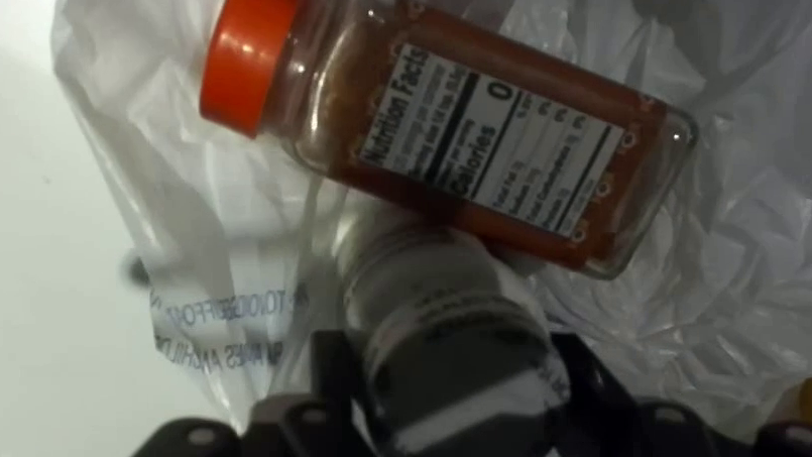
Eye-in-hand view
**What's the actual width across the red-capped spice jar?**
1.6 inches

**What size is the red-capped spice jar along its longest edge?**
4.2 inches

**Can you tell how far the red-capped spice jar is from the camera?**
6.3 inches

